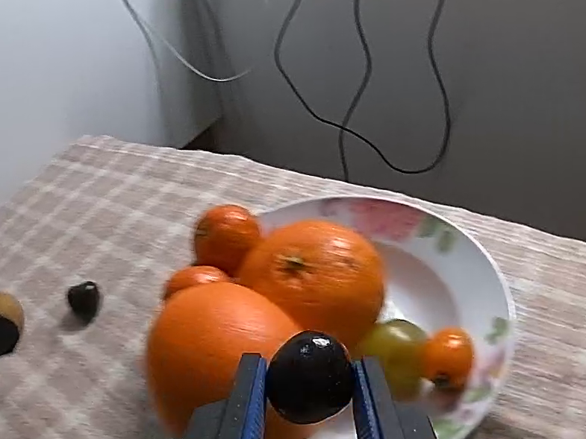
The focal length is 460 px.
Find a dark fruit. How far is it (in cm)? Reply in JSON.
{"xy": [307, 386], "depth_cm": 11.5}
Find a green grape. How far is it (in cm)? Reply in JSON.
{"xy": [395, 342], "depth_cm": 20.3}
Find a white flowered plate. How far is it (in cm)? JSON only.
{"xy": [444, 282], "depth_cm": 24.1}
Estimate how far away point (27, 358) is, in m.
0.268
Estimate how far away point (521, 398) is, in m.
0.204
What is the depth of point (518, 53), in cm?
44.7
